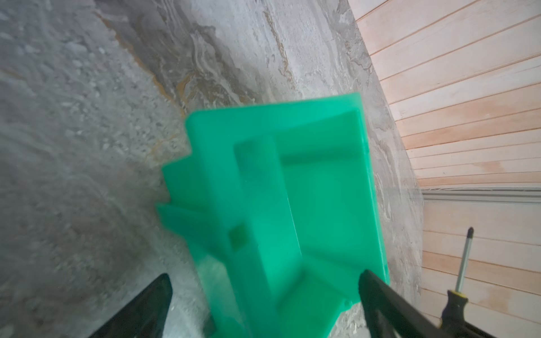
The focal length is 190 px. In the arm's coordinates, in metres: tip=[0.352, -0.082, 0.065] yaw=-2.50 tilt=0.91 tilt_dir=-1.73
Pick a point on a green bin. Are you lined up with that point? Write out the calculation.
Green bin: pixel (271, 209)
Spot straight below the gripper: (214, 259)
Offset right in the image: about 0.054 m
Offset up in the image: about 0.029 m
Image right, in the arm's axes = (cos(yaw), sin(yaw)) = (cos(-2.50), sin(-2.50)) = (-0.801, -0.598)
Image up, in the arm's axes = (-sin(yaw), cos(yaw)) = (0.598, -0.801)
Move = offset right * image right + offset up * image up = 0.054 * (-0.801, -0.598) + 0.029 * (0.598, -0.801) = (-0.026, -0.056) m
Target = tip + move = (0.352, -0.082) + (-0.026, -0.056) = (0.326, -0.138) m
Length of the move = sqrt((-0.026)^2 + (-0.056)^2) = 0.062 m
Lined up (within 0.02 m)? 0.062 >= 0.02, so no
